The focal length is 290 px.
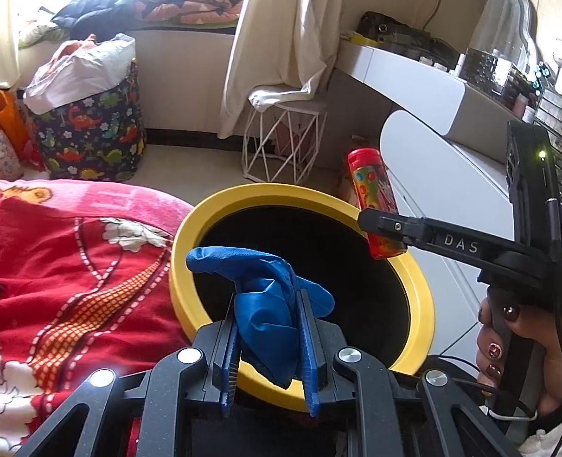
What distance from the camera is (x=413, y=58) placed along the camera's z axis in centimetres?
98.6

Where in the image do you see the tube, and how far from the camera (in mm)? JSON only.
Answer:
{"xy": [373, 202], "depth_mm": 219}

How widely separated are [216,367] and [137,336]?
6.56 inches

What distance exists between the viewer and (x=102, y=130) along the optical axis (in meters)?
0.911

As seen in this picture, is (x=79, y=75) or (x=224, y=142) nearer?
(x=79, y=75)

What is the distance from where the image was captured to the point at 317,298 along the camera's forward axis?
0.123 m

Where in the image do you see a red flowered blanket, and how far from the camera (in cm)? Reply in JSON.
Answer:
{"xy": [48, 260], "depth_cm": 21.9}

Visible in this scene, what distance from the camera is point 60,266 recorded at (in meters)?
0.219

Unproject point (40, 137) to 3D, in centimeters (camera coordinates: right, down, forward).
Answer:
(-99.9, -39.5, 83.5)

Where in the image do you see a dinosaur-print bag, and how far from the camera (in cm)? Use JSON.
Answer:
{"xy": [90, 134], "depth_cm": 89.1}

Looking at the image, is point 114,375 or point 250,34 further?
point 250,34

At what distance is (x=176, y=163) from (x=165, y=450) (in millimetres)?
1418

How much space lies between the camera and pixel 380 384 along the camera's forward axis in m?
0.064

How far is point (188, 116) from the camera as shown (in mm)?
1358

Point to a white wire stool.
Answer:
[285, 144]

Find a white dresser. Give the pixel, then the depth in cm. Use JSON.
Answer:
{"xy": [452, 171], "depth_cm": 52.0}

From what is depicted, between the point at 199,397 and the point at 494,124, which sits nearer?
the point at 199,397

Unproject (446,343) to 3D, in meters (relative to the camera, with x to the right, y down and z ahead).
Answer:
(0.346, 0.233, 0.483)

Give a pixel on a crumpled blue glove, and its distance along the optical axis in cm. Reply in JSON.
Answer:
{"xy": [266, 301], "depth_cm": 9.6}

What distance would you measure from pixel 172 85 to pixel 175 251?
131.0 cm

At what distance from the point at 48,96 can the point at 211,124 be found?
85.9cm

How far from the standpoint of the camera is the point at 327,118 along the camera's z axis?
4.455 ft

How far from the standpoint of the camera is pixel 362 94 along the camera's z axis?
4.253 ft
